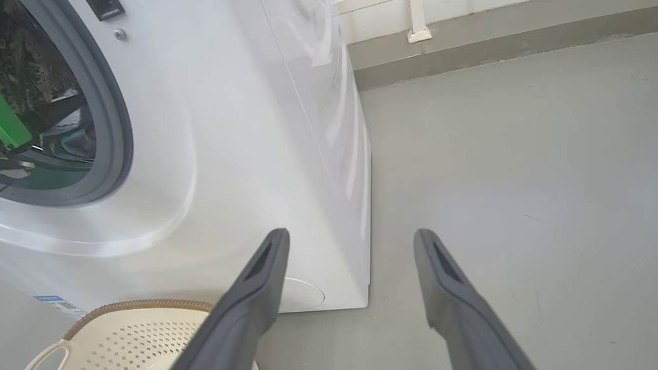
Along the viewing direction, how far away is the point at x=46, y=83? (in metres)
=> 0.505 m
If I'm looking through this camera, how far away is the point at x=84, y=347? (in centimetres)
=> 43.4 cm
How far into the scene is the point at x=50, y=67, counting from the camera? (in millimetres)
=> 513 mm
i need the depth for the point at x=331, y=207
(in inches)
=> 12.7 in
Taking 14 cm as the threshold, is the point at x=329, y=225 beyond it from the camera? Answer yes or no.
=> Yes
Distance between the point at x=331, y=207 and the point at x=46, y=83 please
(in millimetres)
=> 531 mm
